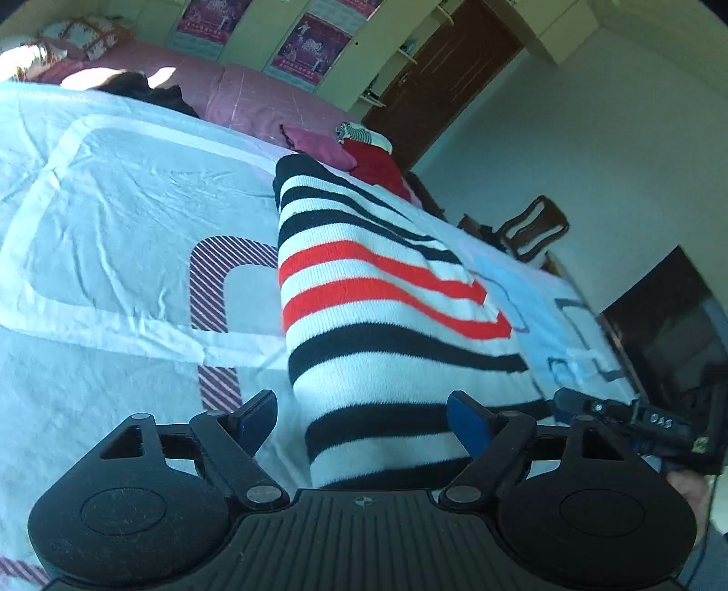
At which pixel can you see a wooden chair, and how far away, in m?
(533, 227), 2.348 m

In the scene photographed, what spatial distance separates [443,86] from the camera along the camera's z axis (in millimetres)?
2684

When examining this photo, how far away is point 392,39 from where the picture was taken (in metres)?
1.863

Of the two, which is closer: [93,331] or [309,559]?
[309,559]

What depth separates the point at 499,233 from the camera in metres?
2.552

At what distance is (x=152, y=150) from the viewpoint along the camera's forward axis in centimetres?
25.9

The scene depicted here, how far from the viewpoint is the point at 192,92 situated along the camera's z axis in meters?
0.975

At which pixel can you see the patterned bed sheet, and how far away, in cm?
(114,218), 19.4 cm

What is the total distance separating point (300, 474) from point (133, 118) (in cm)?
39.6

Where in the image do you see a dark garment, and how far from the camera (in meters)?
(146, 91), 0.700 meters

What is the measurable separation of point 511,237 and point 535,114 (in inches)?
48.79

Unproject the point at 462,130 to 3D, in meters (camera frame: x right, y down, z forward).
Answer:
(1.005, -1.903, 3.055)

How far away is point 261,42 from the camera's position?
1.652 m

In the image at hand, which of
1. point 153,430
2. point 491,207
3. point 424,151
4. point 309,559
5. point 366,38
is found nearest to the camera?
point 309,559

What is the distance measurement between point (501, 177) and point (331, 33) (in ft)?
6.087

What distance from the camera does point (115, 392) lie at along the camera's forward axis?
0.458 ft

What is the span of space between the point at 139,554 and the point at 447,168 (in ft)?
11.868

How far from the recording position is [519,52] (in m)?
2.398

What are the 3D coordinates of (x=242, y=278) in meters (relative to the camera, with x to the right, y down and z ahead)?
(-0.092, -0.028, 0.245)

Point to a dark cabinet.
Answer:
(669,328)

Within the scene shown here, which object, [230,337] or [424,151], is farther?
[424,151]
